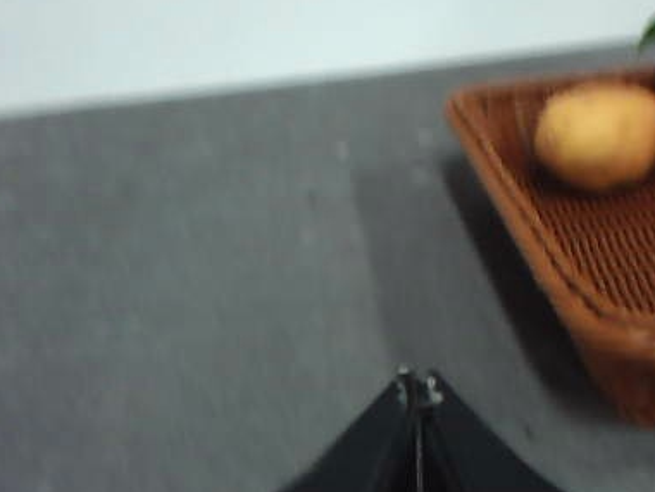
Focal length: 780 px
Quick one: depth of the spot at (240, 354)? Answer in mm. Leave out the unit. 372
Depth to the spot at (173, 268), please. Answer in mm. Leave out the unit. 450
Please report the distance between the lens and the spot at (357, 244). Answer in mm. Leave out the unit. 450
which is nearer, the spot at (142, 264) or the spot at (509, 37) spot at (142, 264)
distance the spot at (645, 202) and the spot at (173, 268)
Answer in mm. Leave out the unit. 271
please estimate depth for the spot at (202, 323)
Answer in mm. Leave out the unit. 399
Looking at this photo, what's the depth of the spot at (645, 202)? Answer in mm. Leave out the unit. 433
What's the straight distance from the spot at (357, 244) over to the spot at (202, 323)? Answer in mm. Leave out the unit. 102
